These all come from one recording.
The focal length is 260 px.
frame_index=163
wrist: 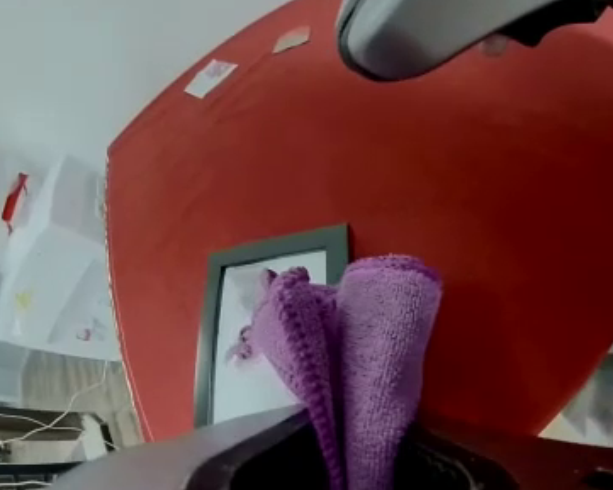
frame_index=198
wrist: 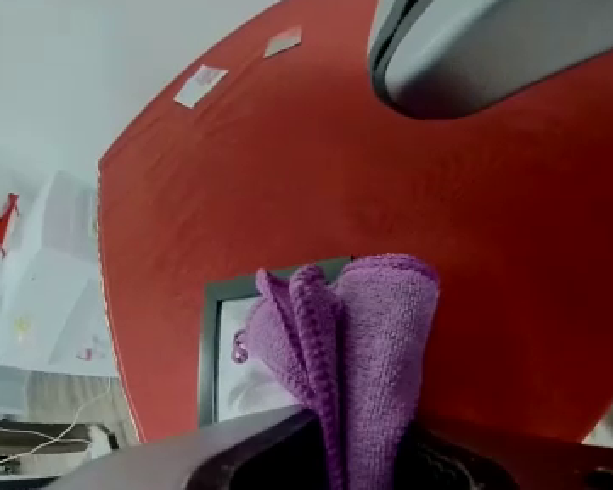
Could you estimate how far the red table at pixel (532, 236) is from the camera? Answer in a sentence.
From the lens, the red table at pixel (532, 236) is about 11cm away.
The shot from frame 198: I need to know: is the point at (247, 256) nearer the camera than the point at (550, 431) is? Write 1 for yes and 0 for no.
0
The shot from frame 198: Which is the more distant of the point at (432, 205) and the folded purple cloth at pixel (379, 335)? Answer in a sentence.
Of the point at (432, 205) and the folded purple cloth at pixel (379, 335), the one with the larger depth is the point at (432, 205).
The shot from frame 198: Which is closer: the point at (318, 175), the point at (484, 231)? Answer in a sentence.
Looking at the point at (318, 175) and the point at (484, 231), what sits nearer the lens is the point at (484, 231).
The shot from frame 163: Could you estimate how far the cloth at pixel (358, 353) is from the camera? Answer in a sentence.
In camera coordinates, the cloth at pixel (358, 353) has a depth of 8cm.
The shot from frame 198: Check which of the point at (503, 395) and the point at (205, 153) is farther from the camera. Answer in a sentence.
Between the point at (503, 395) and the point at (205, 153), the object deeper in the scene is the point at (205, 153).
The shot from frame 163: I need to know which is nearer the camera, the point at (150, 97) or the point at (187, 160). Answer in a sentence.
Comparing the point at (150, 97) and the point at (187, 160), the smaller distance from the camera belongs to the point at (187, 160).
